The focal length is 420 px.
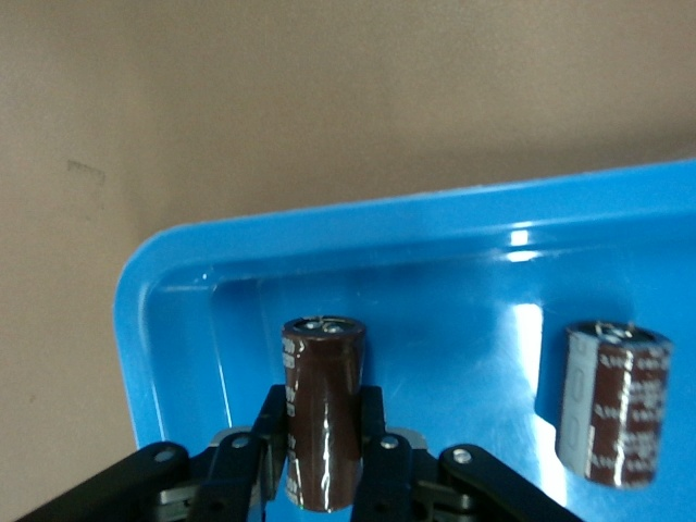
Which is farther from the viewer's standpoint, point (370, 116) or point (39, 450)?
point (39, 450)

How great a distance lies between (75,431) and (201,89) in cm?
17.6

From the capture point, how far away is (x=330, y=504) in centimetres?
14.2

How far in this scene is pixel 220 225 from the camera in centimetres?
14.1

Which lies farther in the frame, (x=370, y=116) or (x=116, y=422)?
(x=116, y=422)

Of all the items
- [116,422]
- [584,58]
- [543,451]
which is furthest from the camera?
[116,422]

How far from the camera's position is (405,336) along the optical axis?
0.164 meters

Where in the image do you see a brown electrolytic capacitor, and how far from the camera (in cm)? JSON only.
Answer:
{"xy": [322, 413], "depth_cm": 13.8}

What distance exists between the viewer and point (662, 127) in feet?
0.455

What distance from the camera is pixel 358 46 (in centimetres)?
15.4

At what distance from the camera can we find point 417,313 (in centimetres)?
16.2

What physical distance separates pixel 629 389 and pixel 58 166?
237 mm

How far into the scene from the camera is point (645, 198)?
0.374ft

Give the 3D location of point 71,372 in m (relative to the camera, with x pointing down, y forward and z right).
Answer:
(0.052, 0.203, -0.136)

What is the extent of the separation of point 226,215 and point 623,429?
0.158 meters

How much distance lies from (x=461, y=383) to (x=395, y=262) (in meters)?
0.053

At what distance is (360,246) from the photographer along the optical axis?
0.434 feet

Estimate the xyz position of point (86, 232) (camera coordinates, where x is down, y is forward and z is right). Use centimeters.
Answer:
(-1.5, 18.9, -12.0)
